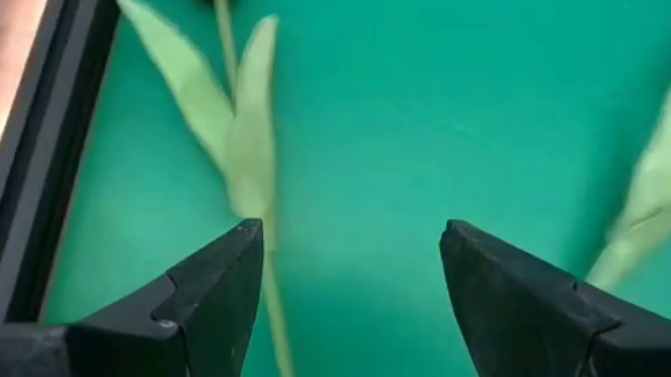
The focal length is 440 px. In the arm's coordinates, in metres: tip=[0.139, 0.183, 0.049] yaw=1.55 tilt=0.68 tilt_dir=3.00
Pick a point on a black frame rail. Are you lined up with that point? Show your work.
Black frame rail: at (41, 118)
Going straight down, the gripper lands at: (310, 264)
Gap right in the image ≈ -0.106 m
Gap up in the image ≈ 0.054 m
Image right, in the arm's axes = (cos(yaw), sin(yaw)) = (cos(1.55), sin(1.55)) = (0.021, 1.000)
Image up, in the arm's axes = (-sin(yaw), cos(yaw)) = (-1.000, 0.021)
Move = gap right × image right + gap up × image up = -0.106 × (0.021, 1.000) + 0.054 × (-1.000, 0.021) = (-0.056, -0.105) m
New position = tip + move = (0.139, 0.183) + (-0.056, -0.105) = (0.083, 0.078) m
Length of the move = √((-0.056)² + (-0.105)²) = 0.119 m
Lined up (within 0.02 m)? 0.119 ≥ 0.02, so no
